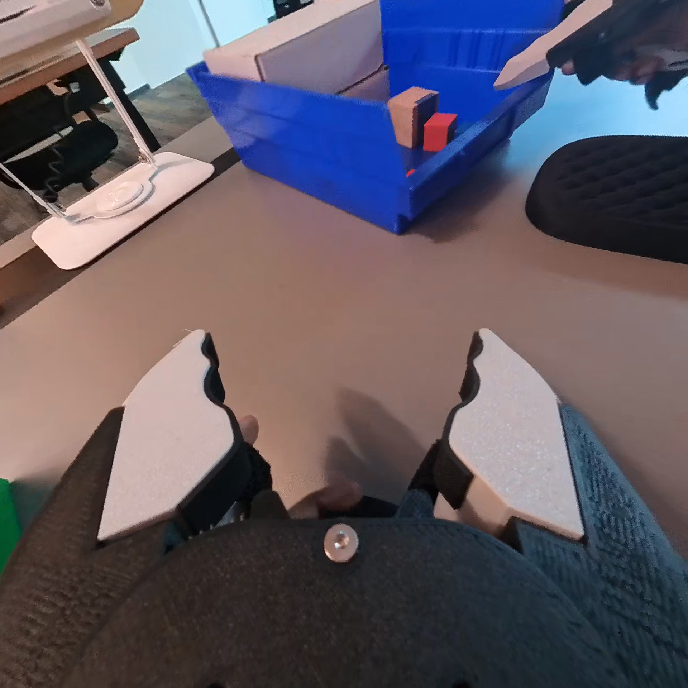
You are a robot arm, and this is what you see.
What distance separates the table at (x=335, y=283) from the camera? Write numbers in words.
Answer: Twenty-four centimetres
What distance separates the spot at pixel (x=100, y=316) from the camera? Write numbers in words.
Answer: Twenty-eight centimetres
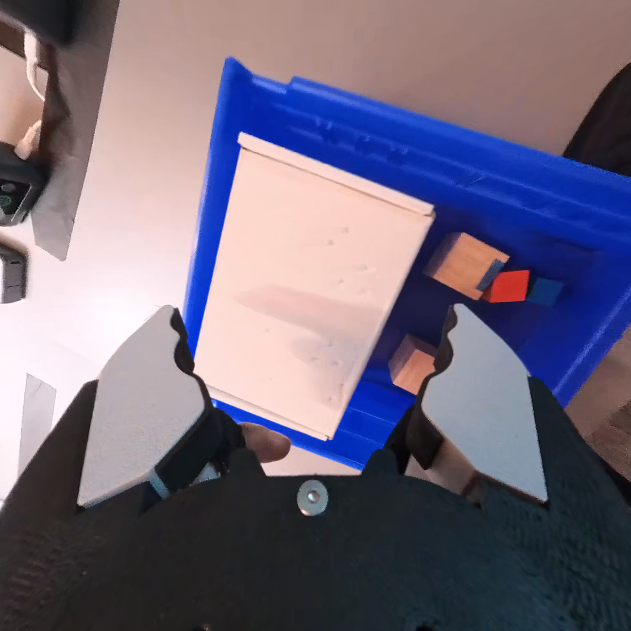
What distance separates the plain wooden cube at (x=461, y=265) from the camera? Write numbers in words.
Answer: Twenty centimetres
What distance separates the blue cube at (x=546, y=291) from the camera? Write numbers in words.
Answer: Twenty-one centimetres
